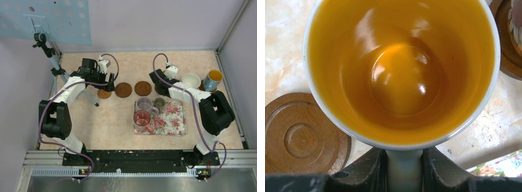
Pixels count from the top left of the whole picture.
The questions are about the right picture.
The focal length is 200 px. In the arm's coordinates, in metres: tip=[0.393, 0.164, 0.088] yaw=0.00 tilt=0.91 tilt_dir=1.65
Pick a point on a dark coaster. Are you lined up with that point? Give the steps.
Dark coaster: pixel (301, 133)
Spot straight below the gripper: (413, 130)
Gap right in the image ≈ -0.125 m
Gap up in the image ≈ -0.003 m
Image right, in the arm's axes = (cos(yaw), sin(yaw)) = (cos(0.00), sin(0.00)) = (1.000, 0.000)
Image up, in the arm's axes = (-sin(yaw), cos(yaw)) = (0.000, 1.000)
Move = gap right × image right + gap up × image up = -0.125 × (1.000, 0.000) + (-0.003) × (0.000, 1.000) = (-0.125, -0.003) m
Goal = tip + move = (0.393, 0.164) + (-0.125, -0.003) = (0.268, 0.161) m
Distance to move = √((-0.125)² + (-0.003)²) = 0.125 m
Lined up (within 0.02 m)? 0.125 ≥ 0.02, so no
